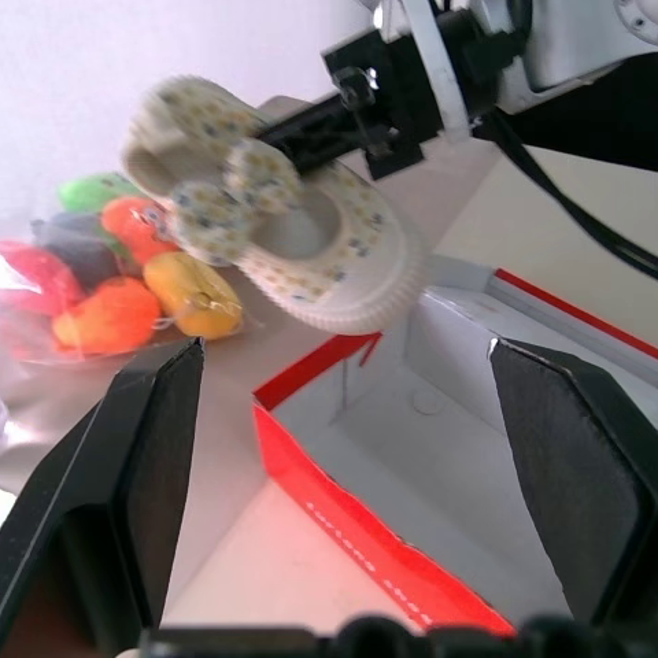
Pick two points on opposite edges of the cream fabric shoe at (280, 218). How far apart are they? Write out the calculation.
True size ≈ 14.8 cm
Endpoints: (133, 123), (412, 303)
Size in the image = √((412 - 133)² + (303 - 123)²) = 332 px
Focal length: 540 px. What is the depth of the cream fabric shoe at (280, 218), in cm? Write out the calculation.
Distance from the camera = focal length · true size / size in the image = 540 · 14.8 / 332 = 24.1 cm
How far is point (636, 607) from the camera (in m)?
0.066
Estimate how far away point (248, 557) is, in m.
0.309
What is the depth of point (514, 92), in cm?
21.2
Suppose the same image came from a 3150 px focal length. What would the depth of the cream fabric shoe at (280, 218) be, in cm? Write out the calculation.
Distance from the camera = focal length · true size / size in the image = 3150 · 14.8 / 332 = 140.4 cm
